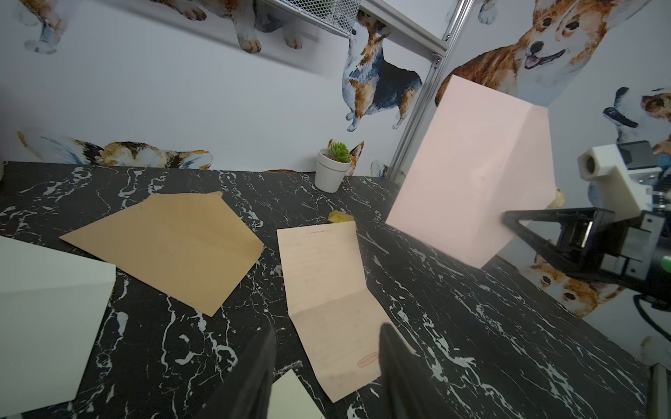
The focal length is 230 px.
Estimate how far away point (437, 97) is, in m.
0.76
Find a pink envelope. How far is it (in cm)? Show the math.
Location: (481, 172)
Endpoints: (420, 146), (547, 204)
Span in pixels = √((547 − 420)² + (204 − 146)²) = 140 px
True span ≈ 16.9 cm
Depth = focal length × true span ÷ span in pixels = 230 × 16.9 ÷ 140 = 27.8 cm
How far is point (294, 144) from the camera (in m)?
0.65
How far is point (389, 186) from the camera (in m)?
0.81
